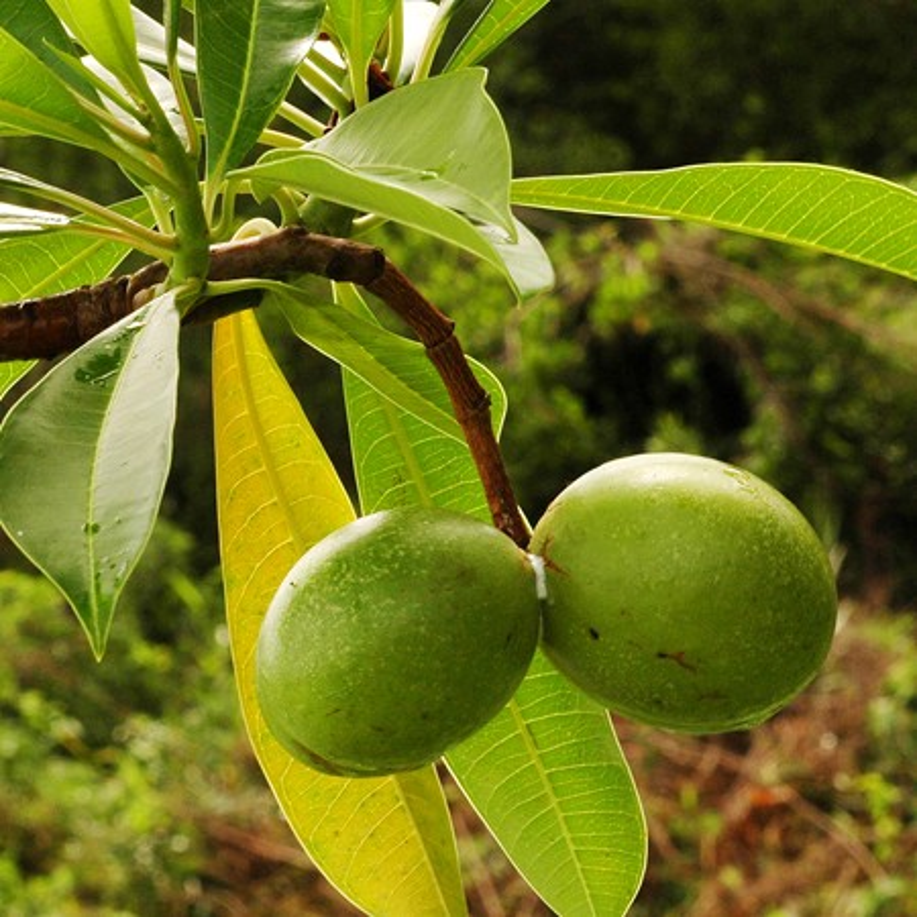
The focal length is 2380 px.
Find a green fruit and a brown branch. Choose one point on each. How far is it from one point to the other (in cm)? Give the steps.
Green fruit: at (685, 594), depth ~ 55.5 cm
Brown branch: at (459, 394), depth ~ 59.1 cm
Offset in the image plane ~ 7.1 cm
Depth offset = 59.1 - 55.5 = 3.6 cm
Straight-line distance = sqrt(offset in the image plane**2 + depth offset**2) = sqrt(7.1**2 + 3.6**2) = 8.0 cm
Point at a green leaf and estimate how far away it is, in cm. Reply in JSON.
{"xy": [545, 722], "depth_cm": 67.1}
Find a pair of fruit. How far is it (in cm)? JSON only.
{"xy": [585, 589], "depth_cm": 56.6}
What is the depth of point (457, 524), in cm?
57.2
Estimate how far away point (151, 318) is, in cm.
55.3
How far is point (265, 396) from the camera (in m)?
0.704
